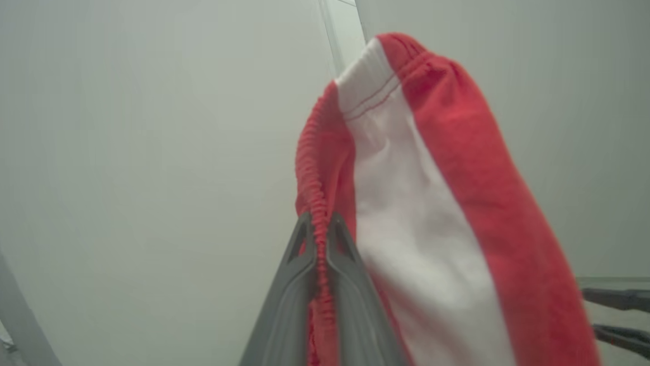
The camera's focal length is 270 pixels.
Measured from the camera, point (24,224) is 0.36 metres away.
The camera sees point (114,198) at a depth of 0.45 metres.
Depth-wise, of point (266,234) and point (138,332), the nearer is point (138,332).
Seen from the camera, point (603,158) lies at a depth of 0.58 metres.
